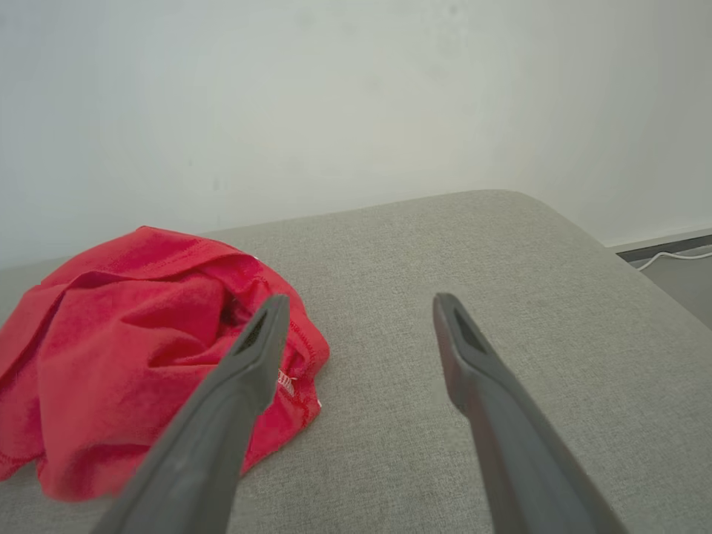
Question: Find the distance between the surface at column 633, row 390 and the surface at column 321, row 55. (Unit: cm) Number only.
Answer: 51

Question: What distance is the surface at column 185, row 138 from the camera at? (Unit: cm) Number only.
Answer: 52

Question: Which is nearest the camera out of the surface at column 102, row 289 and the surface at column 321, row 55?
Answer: surface at column 102, row 289

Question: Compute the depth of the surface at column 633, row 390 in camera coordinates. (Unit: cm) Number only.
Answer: 23

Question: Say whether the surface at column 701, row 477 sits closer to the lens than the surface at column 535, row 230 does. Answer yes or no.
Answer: yes

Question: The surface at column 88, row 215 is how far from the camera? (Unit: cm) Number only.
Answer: 55

